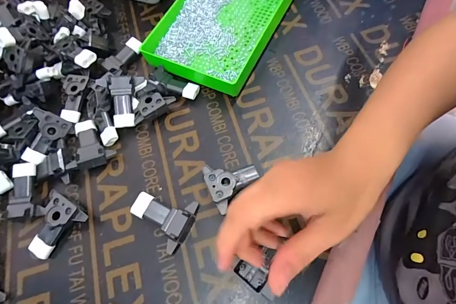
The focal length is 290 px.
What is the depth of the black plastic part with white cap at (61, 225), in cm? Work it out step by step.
Opposite edges: (72, 201), (35, 258)
Real span ≈ 7.5 cm
Span in the image = √((72 − 35)² + (258 − 201)²) = 68 px
Distance from the camera = focal length × real span ÷ span in the image = 290 × 7.5 ÷ 68 = 32.0 cm
